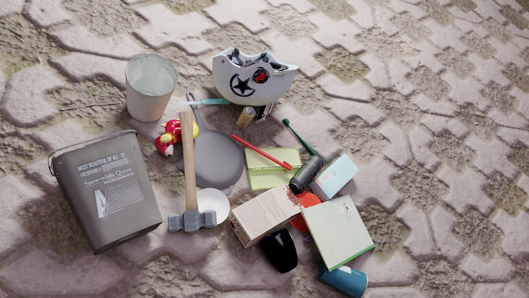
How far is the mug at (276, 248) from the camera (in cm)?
103.7
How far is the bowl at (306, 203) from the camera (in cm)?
113.3
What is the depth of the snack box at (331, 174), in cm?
121.7
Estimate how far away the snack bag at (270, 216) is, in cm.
105.7
